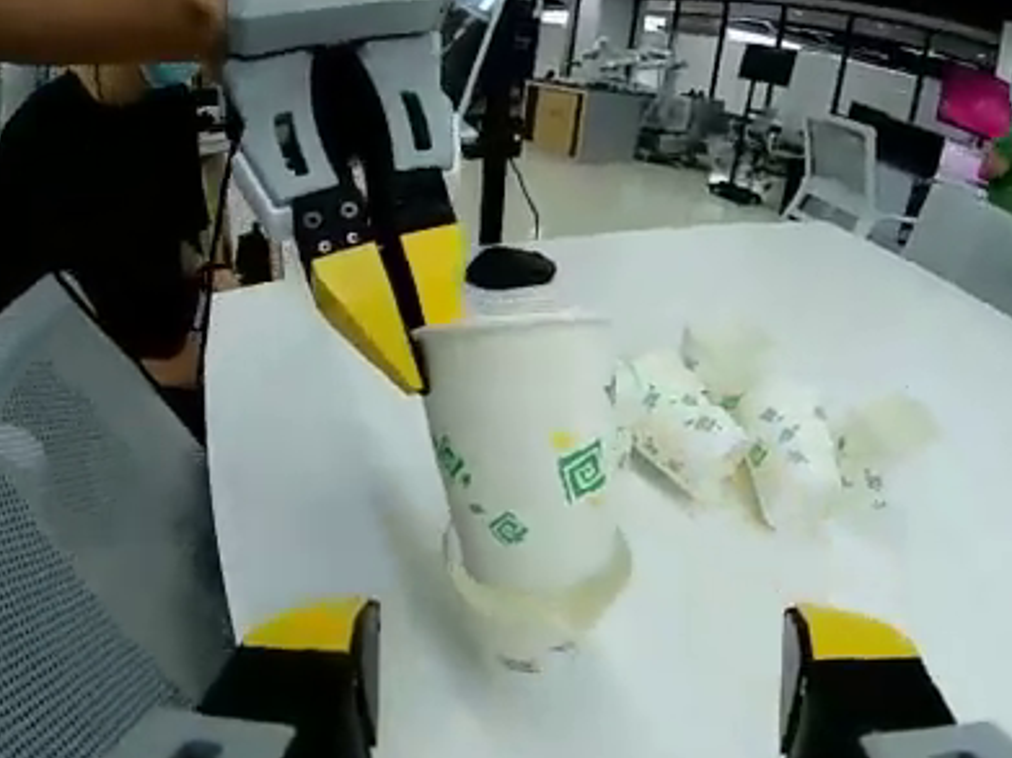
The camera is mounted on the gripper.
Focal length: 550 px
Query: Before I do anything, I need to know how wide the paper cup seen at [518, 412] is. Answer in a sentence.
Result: The span of the paper cup seen at [518, 412] from edge to edge is 5.6 cm.
